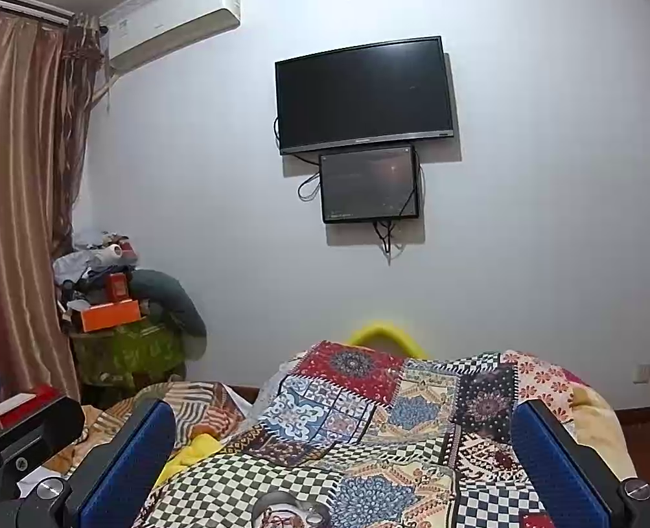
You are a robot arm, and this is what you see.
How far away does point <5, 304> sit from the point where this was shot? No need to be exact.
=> approx. 1.47 m
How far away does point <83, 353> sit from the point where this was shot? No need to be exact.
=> approx. 1.67 m
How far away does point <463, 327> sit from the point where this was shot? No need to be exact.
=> approx. 1.58 m
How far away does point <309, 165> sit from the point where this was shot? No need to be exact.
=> approx. 1.71 m
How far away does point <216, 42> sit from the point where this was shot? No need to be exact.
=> approx. 1.79 m
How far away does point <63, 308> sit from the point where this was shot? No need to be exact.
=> approx. 1.68 m
